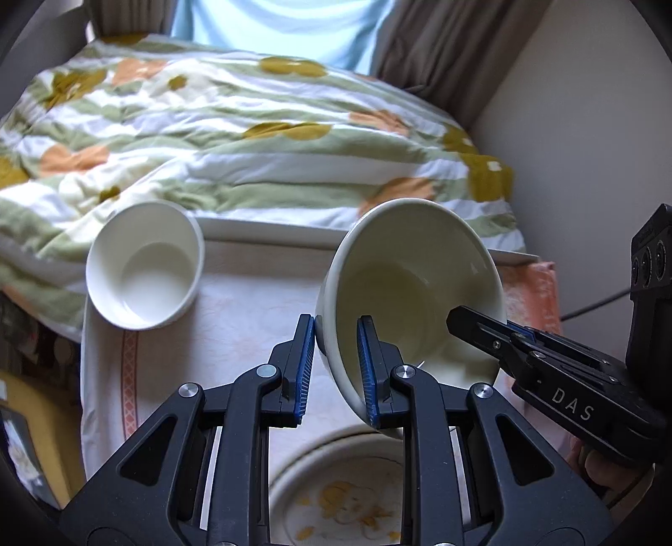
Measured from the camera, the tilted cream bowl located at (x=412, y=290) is 15.3 cm away.
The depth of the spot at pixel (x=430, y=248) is 14.7 cm.
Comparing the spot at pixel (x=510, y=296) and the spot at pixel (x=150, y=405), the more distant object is the spot at pixel (x=510, y=296).
